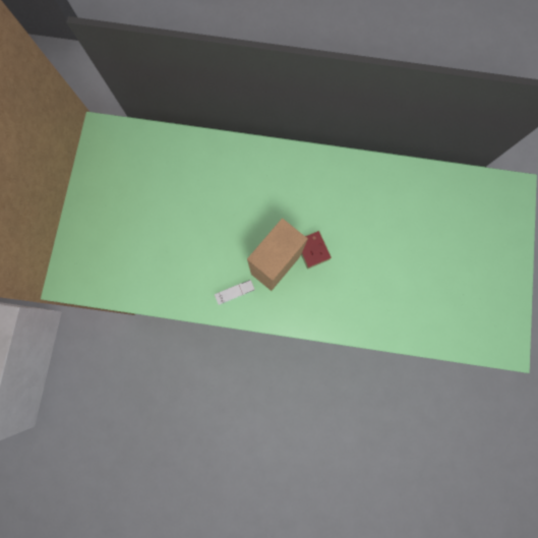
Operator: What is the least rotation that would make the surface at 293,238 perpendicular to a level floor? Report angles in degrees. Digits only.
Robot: 90
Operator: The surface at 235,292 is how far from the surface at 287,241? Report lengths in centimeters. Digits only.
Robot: 27.6
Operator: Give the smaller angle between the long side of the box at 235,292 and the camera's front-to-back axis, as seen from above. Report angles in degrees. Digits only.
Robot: 65
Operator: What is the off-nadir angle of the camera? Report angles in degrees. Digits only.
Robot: 9
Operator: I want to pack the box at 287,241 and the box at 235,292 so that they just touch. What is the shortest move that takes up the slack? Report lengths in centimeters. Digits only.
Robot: 1.3
